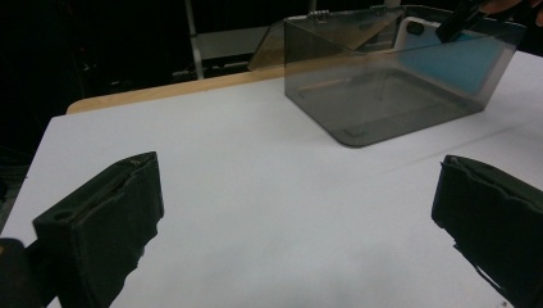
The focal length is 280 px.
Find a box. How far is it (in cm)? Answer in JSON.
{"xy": [357, 109], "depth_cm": 26.7}
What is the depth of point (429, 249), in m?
0.20
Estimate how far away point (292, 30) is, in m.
0.33
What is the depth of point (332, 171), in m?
0.27
